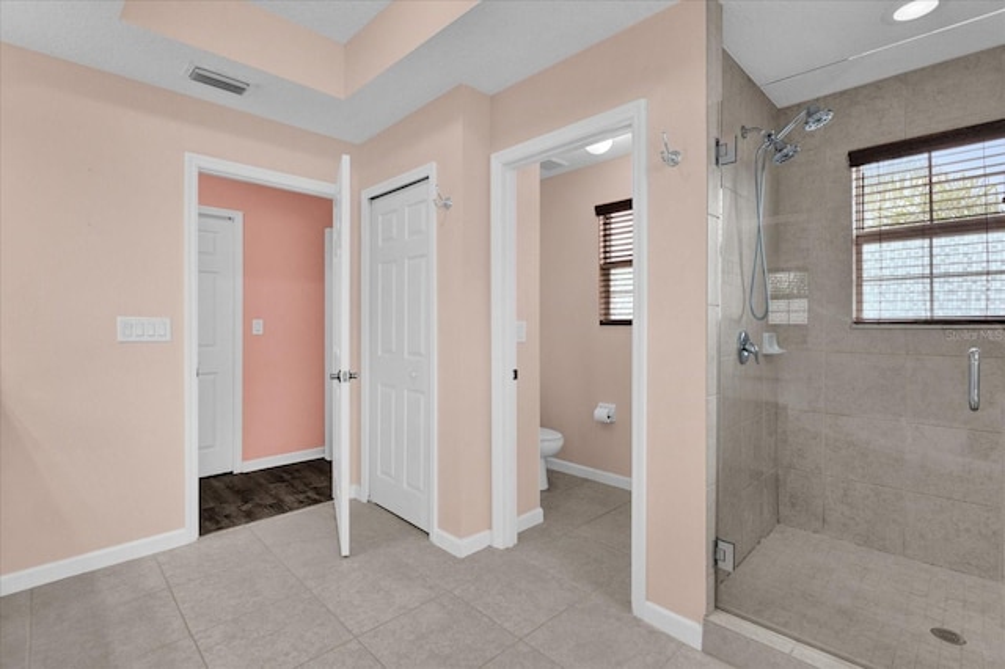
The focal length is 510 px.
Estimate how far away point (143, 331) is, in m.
2.619
